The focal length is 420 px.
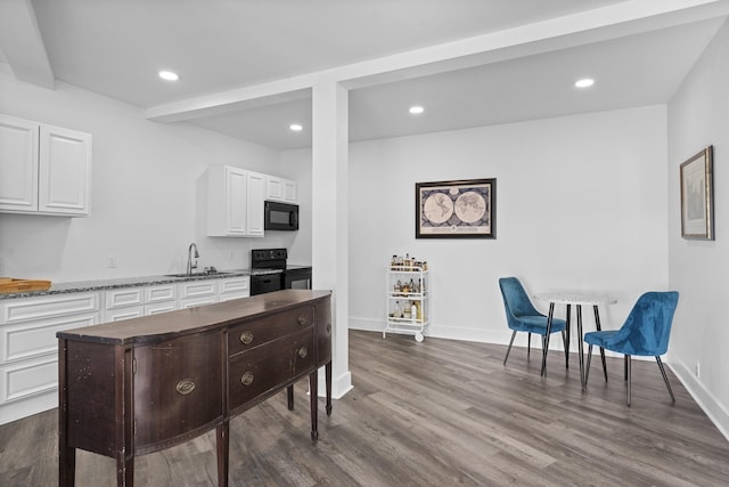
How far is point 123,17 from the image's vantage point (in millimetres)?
2607

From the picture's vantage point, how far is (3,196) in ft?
9.96

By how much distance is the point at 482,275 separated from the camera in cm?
509

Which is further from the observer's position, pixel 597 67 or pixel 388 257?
pixel 388 257

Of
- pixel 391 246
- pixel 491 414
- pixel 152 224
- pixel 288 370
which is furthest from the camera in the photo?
pixel 391 246

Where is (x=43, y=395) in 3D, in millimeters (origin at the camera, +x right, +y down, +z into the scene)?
(-2345, 1108, 3037)

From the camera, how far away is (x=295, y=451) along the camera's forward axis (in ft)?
8.02

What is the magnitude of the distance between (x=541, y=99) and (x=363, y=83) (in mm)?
1893

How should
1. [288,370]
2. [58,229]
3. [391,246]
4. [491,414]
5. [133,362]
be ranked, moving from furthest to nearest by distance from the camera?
[391,246], [58,229], [491,414], [288,370], [133,362]

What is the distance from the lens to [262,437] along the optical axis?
8.57 ft

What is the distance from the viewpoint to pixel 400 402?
10.5ft

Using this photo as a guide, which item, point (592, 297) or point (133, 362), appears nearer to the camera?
point (133, 362)

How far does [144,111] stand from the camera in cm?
436

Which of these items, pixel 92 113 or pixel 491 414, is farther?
pixel 92 113

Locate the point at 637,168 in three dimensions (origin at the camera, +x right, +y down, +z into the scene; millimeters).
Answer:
(2869, -791, 4367)

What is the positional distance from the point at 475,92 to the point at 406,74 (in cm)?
104

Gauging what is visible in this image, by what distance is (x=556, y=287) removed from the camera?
15.4 feet

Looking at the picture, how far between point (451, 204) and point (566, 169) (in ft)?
4.45

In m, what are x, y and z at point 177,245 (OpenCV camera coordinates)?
(-2.14, 0.03, 4.74)

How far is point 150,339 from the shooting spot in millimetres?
1526

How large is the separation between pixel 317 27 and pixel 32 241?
9.59 feet

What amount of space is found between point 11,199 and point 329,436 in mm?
2888

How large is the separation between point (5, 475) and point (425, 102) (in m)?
4.13
